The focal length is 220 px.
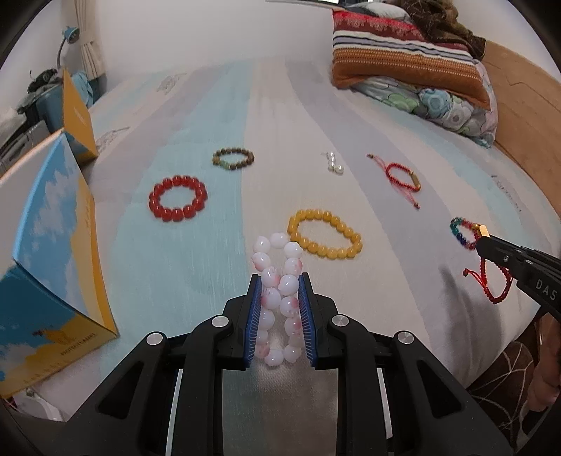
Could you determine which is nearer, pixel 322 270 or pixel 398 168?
pixel 322 270

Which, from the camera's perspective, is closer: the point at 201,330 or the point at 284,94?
the point at 201,330

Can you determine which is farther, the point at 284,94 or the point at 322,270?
the point at 284,94

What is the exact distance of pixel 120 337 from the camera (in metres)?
0.13

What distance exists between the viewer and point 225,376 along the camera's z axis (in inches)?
5.00

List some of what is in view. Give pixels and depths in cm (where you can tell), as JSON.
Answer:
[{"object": "pink-white bead bracelet", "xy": [279, 295]}, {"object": "blue-and-yellow box", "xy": [46, 246]}, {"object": "striped bedsheet", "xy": [196, 267], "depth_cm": 18.3}]

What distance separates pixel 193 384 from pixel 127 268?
0.598 ft

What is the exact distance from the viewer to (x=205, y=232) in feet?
0.68

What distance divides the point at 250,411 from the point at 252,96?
2.241ft

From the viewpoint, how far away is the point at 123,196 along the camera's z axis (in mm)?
237

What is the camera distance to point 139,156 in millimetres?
309

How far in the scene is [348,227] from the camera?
22.1 centimetres

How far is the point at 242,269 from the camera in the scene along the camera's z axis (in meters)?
0.18

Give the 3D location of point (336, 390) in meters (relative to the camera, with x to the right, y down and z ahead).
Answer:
(0.042, 0.116, 0.122)

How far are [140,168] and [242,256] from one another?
0.24m

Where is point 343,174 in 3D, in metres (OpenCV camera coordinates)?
(0.088, -0.076, 0.280)

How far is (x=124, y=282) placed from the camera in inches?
6.49

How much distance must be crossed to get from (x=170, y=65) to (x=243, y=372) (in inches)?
52.45
